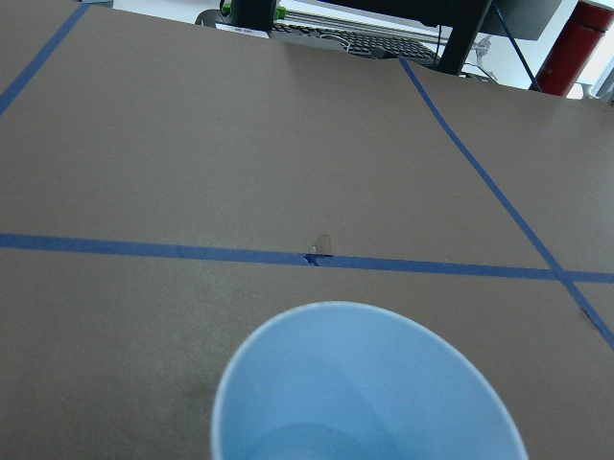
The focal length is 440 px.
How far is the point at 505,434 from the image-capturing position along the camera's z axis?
12.5 centimetres

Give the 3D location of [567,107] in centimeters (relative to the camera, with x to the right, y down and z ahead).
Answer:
(38.2, -17.8, 64.9)

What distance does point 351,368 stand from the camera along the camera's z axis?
5.93 inches

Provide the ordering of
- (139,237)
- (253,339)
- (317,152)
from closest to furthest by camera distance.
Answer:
1. (253,339)
2. (139,237)
3. (317,152)

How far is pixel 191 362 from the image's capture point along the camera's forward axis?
7.83 inches

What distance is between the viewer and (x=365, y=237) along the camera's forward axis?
299 millimetres

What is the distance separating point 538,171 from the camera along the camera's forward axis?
451 millimetres

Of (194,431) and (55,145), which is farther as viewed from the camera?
(55,145)

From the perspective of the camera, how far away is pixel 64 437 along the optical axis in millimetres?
164

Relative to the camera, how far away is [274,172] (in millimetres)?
332

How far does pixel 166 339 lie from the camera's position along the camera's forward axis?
205 millimetres

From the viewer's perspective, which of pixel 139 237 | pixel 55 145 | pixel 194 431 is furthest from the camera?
pixel 55 145

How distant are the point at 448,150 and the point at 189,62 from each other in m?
0.274

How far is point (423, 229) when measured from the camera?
0.322 metres

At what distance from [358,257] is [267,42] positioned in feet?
1.245

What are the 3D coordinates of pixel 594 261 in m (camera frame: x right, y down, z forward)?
(0.225, 0.026, 0.346)

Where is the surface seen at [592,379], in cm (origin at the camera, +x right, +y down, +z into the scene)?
(16.2, 8.6, 25.0)

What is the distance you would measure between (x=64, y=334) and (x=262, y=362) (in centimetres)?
11.1

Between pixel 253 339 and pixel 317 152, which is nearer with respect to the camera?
pixel 253 339

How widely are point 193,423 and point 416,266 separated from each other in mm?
169

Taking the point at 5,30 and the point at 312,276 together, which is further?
the point at 5,30

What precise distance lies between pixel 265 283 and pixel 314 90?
0.288m

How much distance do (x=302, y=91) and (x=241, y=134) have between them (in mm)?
127
